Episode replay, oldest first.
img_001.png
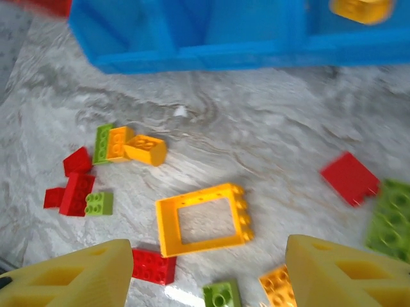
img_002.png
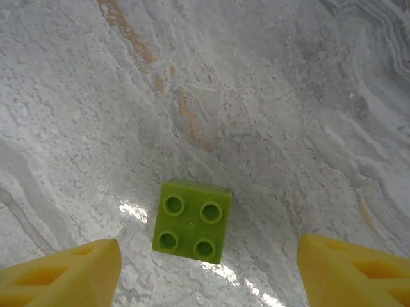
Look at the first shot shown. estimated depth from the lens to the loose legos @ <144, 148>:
33 cm.
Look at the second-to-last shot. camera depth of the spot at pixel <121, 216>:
35 cm.
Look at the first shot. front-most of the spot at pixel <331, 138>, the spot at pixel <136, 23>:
The spot at pixel <331, 138>.
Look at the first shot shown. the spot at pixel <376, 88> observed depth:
26 cm.
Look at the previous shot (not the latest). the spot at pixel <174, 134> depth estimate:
35 cm.
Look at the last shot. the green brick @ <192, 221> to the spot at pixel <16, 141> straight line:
11 cm.
